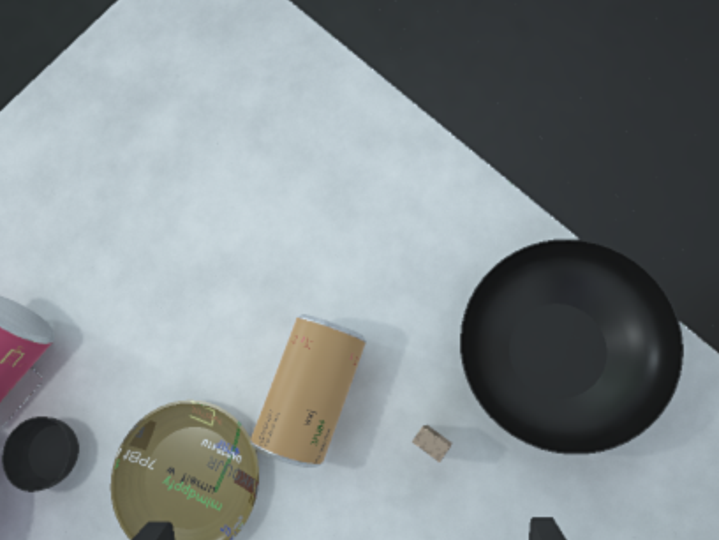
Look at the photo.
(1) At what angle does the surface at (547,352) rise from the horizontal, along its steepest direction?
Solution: 0°
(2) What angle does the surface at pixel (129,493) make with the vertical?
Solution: 63°
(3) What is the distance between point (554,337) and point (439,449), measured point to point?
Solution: 152 millimeters
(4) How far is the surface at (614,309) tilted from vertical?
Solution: 60°
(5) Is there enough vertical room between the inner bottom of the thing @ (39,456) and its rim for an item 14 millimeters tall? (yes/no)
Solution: Yes
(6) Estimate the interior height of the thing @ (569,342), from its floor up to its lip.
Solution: 52 millimeters
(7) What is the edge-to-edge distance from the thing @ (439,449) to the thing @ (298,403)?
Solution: 70 millimeters
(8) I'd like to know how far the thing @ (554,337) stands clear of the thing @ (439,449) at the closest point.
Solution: 40 millimeters
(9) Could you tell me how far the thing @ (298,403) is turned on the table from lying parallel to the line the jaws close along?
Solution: 70°
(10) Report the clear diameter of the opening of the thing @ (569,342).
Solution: 175 millimeters
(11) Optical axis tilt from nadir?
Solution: 20°
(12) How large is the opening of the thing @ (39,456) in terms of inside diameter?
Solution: 66 millimeters
